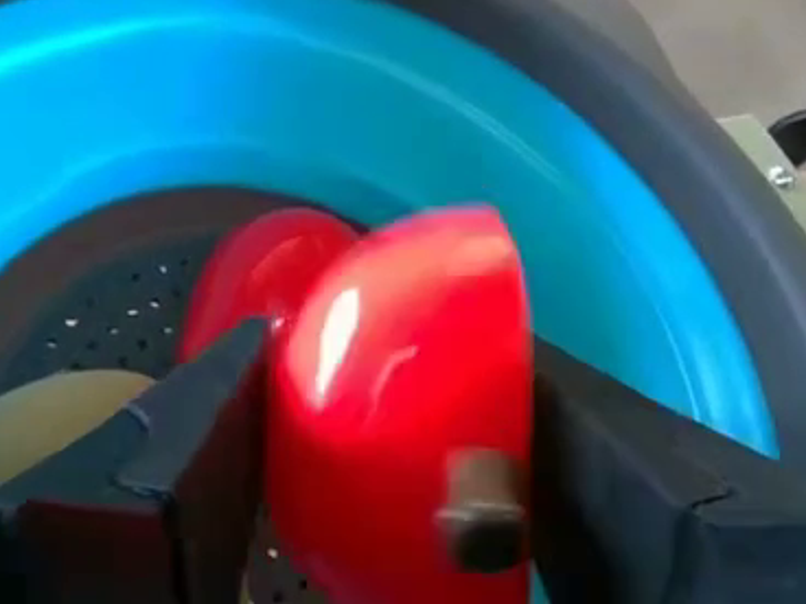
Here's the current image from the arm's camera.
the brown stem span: 0.012 m
